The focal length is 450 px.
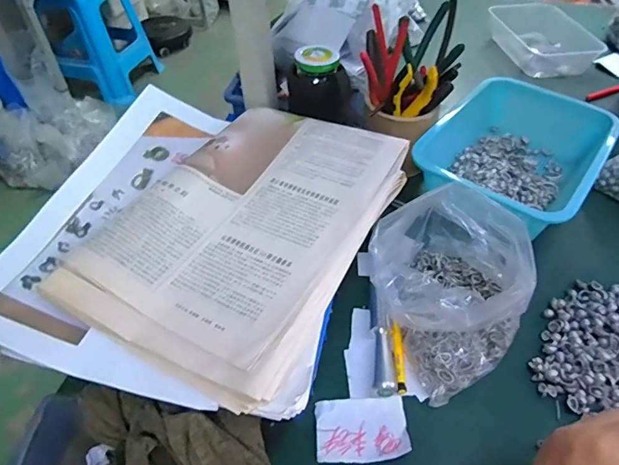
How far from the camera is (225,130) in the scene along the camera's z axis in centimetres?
48.9

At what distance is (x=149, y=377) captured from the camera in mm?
324

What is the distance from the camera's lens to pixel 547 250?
503mm

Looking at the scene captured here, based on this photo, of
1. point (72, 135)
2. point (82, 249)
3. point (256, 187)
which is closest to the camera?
point (82, 249)

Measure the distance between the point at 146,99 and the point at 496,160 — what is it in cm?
44.3

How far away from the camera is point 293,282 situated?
0.349 meters

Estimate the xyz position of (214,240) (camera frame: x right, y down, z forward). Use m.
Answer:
(-0.080, 0.007, 0.389)

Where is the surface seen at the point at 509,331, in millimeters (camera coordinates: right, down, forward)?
(190, 94, 411)

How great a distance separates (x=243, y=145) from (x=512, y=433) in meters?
0.364

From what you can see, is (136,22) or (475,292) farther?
(136,22)

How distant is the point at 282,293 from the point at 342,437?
0.436 ft

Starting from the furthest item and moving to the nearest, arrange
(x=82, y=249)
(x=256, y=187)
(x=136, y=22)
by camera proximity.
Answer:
(x=136, y=22), (x=256, y=187), (x=82, y=249)

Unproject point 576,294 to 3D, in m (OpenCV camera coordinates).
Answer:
(0.281, 0.066, 0.449)

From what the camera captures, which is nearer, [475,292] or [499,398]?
[499,398]

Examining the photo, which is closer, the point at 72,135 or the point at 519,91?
the point at 519,91

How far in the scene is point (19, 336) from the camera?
0.329 metres

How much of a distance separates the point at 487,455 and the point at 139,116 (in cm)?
46.1

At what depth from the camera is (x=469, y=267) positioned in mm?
445

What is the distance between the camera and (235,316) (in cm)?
33.7

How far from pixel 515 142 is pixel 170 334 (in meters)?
0.534

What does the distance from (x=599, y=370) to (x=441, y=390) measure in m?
0.147

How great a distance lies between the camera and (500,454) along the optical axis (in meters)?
0.360

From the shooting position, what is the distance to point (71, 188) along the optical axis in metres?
0.429
